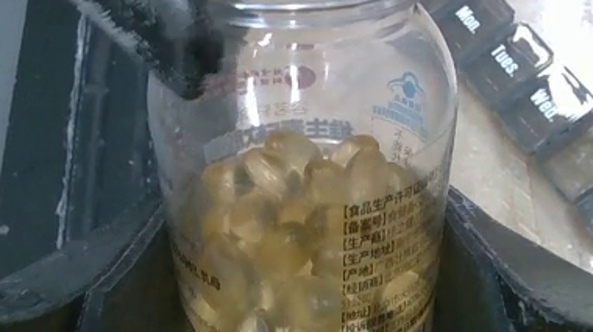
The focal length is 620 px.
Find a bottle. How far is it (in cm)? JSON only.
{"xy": [306, 167], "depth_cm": 8.7}
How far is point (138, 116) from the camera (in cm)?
36.5
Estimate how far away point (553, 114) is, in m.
0.278
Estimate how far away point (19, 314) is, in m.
0.067
